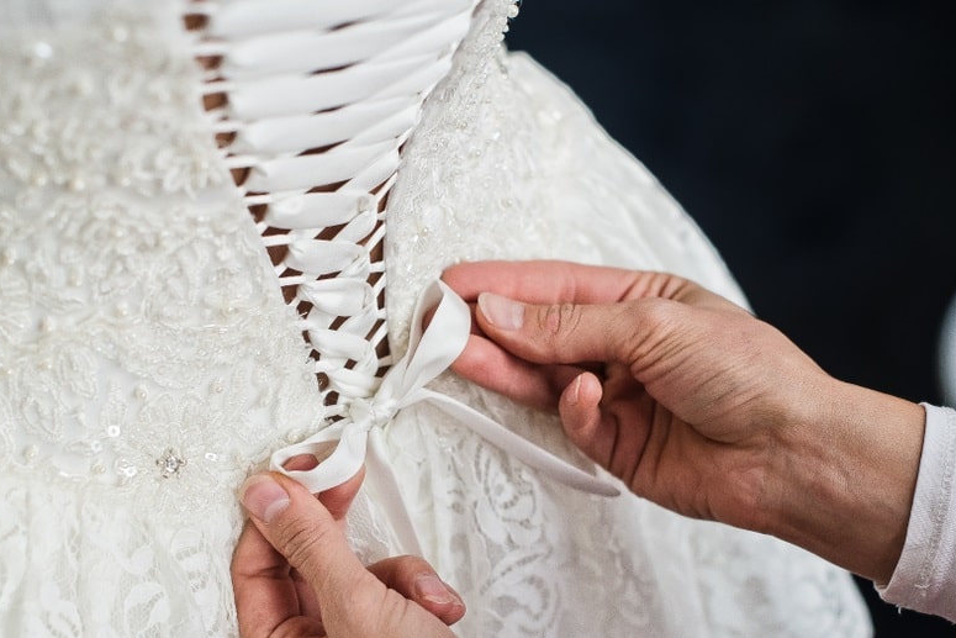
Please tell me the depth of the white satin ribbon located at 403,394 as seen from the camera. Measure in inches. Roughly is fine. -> Around 21 inches.
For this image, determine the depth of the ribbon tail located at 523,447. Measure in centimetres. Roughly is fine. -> Close to 54 centimetres.
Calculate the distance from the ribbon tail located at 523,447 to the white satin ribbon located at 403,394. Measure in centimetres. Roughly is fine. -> ~4 centimetres
